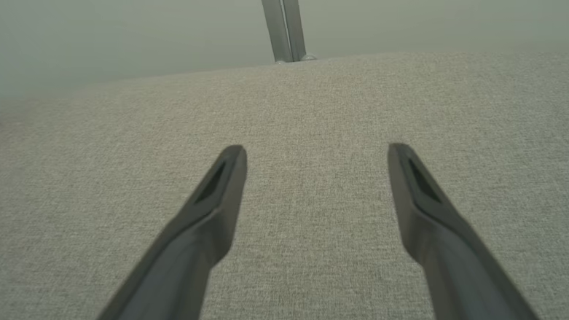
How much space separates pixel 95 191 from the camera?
0.987 ft

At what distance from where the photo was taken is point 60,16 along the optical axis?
72.2cm

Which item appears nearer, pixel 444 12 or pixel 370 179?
pixel 370 179

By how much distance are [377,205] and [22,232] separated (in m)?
0.26

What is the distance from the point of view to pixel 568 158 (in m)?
0.25

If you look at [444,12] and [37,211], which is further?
[444,12]

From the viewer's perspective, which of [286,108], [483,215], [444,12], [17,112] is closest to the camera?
[483,215]

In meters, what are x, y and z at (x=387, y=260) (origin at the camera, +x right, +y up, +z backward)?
(0.060, -0.058, -0.212)

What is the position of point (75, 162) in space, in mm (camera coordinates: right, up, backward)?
(-190, -2, -337)

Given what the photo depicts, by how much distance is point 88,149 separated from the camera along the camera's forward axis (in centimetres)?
35.3

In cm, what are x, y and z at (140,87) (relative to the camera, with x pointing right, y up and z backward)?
(-18.0, 9.1, -45.2)

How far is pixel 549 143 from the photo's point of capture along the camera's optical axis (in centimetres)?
26.0

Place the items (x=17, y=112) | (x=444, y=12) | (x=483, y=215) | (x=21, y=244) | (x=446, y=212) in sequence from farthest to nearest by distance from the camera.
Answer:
1. (x=444, y=12)
2. (x=17, y=112)
3. (x=21, y=244)
4. (x=483, y=215)
5. (x=446, y=212)

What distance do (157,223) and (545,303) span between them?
0.24 metres

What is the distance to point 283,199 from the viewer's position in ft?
0.85

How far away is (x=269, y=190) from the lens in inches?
10.56

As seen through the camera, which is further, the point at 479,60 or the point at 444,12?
the point at 444,12

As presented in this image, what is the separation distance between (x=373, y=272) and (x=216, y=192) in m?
0.15

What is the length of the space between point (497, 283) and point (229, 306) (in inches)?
6.70

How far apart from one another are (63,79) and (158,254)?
901 mm

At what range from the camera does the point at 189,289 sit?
0.240 ft

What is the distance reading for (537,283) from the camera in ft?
0.62

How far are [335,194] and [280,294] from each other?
0.257 ft
